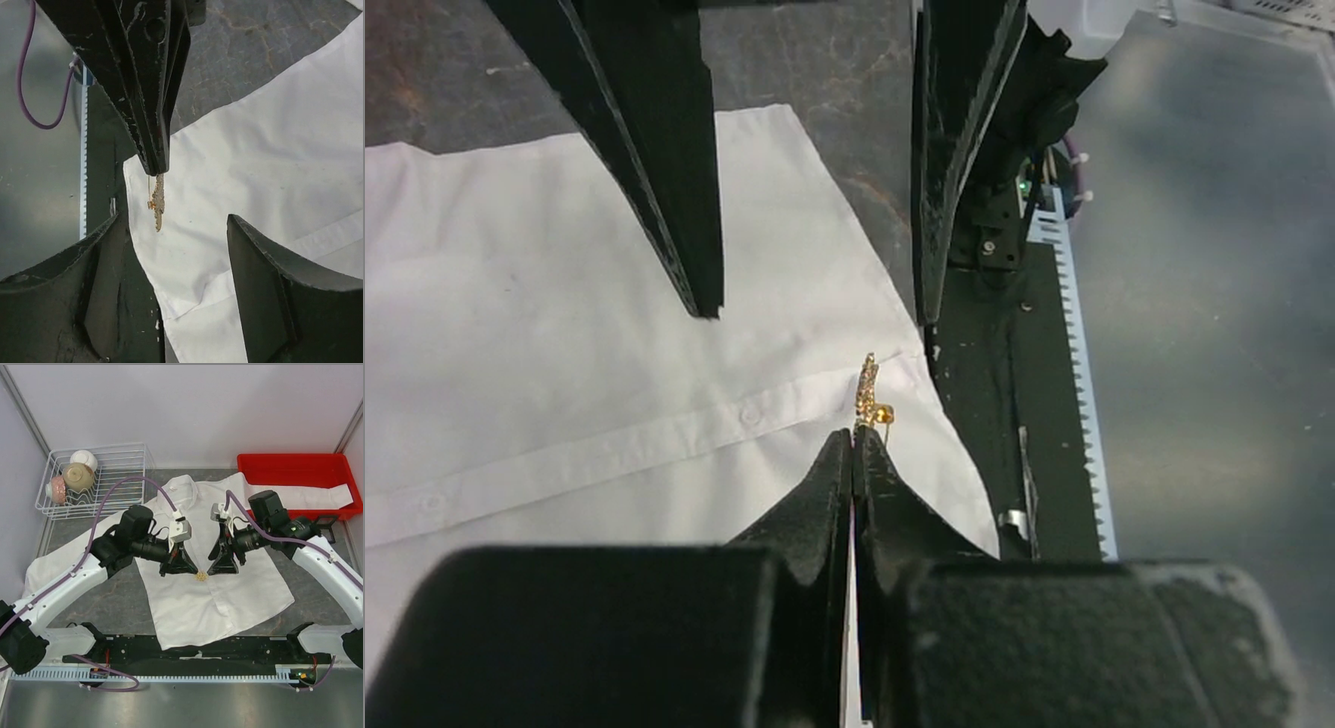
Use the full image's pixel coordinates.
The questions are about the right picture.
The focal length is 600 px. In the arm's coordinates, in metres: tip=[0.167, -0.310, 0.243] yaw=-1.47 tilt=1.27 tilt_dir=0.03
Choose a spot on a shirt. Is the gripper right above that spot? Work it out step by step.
Shirt: pixel (547, 349)
Where the gripper would land: (776, 536)
Offset right in the image ≈ -0.145 m
Offset up in the image ≈ 0.107 m
Image right, in the arm's axes = (cos(yaw), sin(yaw)) = (cos(-1.47), sin(-1.47)) = (0.101, -0.995)
Image up, in the arm's axes = (-sin(yaw), cos(yaw)) = (0.995, 0.101)
Move = offset right × image right + offset up × image up = -0.145 × (0.101, -0.995) + 0.107 × (0.995, 0.101) = (0.092, 0.155) m
Target = tip + move = (0.167, -0.310) + (0.092, 0.155) = (0.259, -0.155) m
Length of the move = √(0.092² + 0.155²) = 0.180 m
Lined up (within 0.02 m)? 0.180 ≥ 0.02, so no
